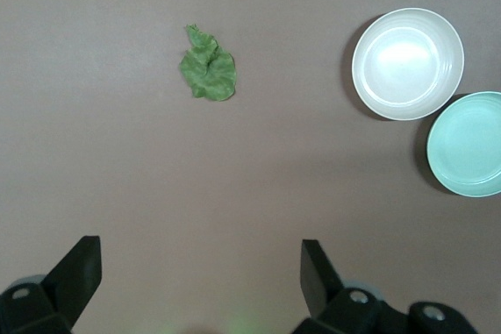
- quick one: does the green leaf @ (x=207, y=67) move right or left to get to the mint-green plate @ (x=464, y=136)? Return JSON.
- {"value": "right"}
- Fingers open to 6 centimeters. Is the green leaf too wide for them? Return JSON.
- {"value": true}
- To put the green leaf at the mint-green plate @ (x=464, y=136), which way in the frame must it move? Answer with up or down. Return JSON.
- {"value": "down"}
